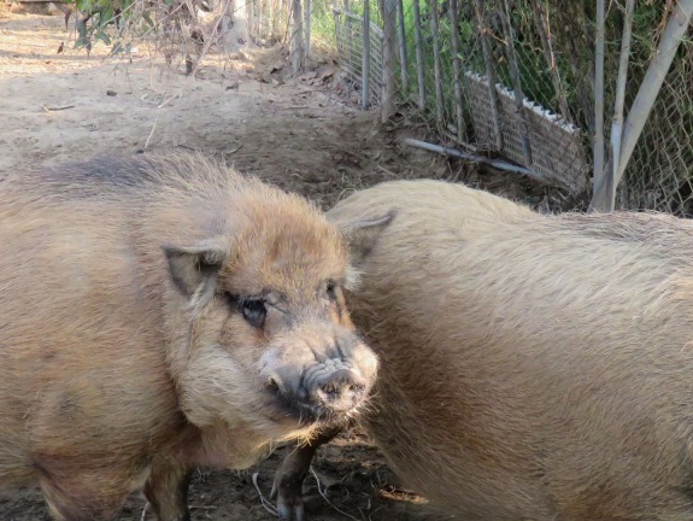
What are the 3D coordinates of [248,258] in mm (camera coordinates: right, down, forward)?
(-317, -5, 4181)

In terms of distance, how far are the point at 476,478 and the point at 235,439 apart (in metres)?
0.87

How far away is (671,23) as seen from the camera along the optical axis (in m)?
6.04

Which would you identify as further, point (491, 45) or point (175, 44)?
point (491, 45)

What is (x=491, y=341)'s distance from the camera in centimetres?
445

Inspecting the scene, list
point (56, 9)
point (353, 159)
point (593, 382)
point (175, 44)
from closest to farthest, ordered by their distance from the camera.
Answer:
point (593, 382) < point (175, 44) < point (353, 159) < point (56, 9)

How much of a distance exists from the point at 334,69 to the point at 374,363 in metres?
8.65

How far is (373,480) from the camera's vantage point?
5.72 metres

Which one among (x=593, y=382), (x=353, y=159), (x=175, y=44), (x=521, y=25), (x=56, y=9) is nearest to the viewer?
(x=593, y=382)

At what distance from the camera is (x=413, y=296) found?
4.71m

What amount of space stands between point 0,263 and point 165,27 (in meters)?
1.67

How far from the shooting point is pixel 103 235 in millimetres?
4476

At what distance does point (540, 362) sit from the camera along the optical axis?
4.33 meters

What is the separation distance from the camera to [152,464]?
466 centimetres

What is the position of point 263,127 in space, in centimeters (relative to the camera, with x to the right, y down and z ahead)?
(-68, -108, 1052)

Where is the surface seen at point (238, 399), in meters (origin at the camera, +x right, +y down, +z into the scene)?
(-0.35, 0.45, 4.17)

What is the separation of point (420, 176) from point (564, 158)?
1694 millimetres

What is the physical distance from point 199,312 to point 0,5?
1240 cm

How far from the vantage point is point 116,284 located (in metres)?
4.36

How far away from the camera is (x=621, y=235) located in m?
4.53

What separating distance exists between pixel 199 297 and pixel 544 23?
3633mm

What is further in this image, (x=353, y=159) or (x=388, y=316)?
(x=353, y=159)

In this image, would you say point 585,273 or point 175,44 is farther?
point 175,44
